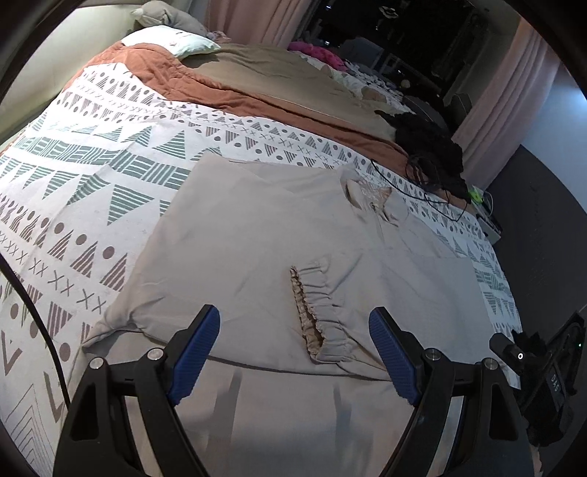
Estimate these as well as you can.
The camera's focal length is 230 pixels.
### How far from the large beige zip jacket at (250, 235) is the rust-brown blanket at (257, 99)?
About 52.7 cm.

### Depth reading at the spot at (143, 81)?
About 39.3 cm.

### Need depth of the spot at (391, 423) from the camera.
About 17.0 cm.

